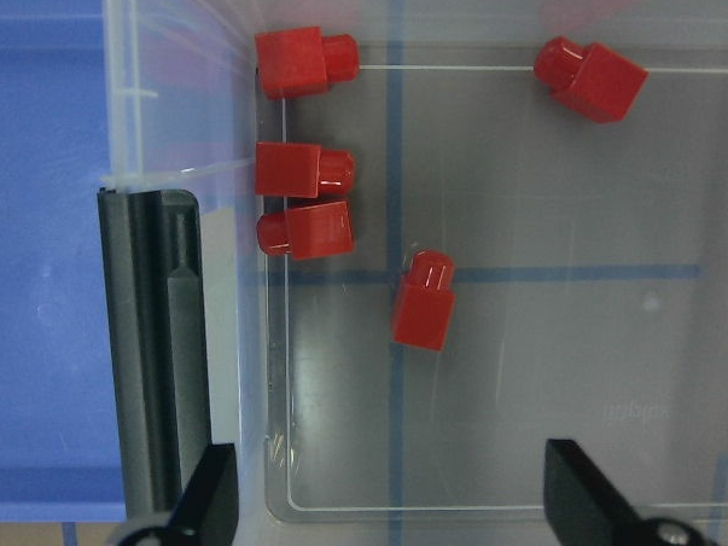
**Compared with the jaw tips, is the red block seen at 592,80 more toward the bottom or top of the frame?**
top

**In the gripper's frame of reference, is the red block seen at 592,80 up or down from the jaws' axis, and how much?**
14.0 cm up

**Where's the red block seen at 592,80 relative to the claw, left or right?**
right

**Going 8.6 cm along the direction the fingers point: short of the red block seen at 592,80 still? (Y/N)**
Y

